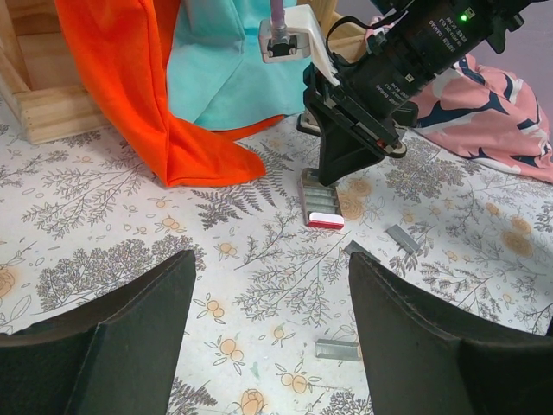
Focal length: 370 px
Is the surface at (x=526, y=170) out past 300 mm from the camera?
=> Yes
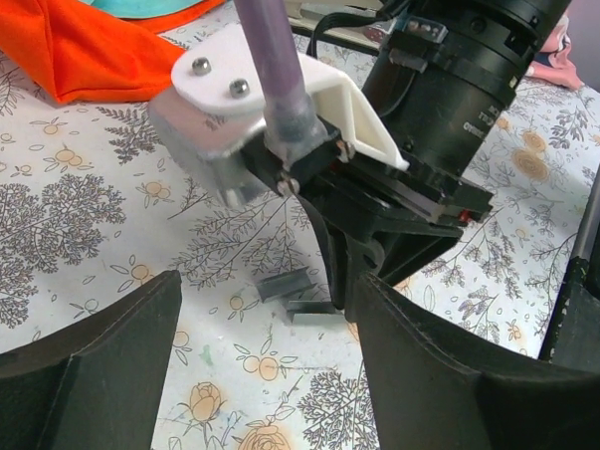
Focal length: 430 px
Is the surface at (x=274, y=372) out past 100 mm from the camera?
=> Yes
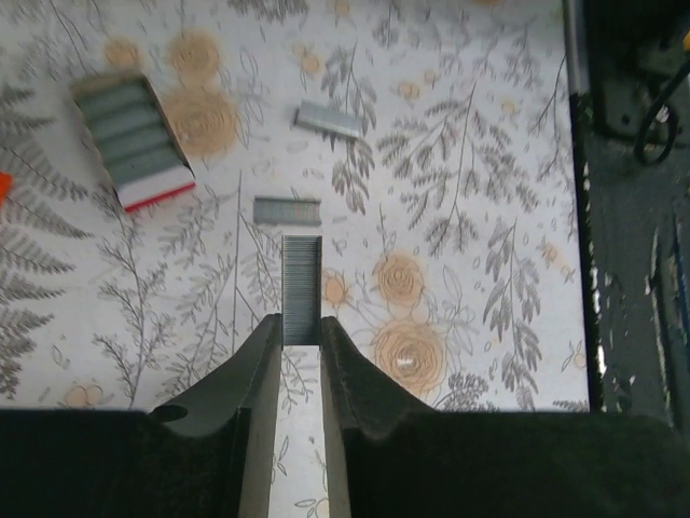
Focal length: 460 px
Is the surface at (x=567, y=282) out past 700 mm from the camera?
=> No
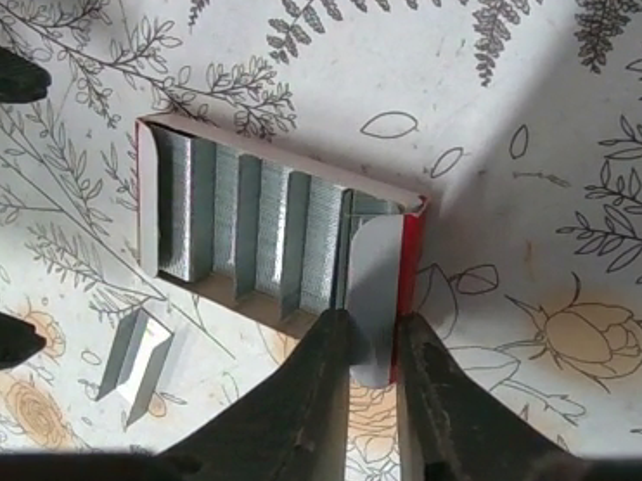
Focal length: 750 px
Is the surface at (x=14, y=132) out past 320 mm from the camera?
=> No
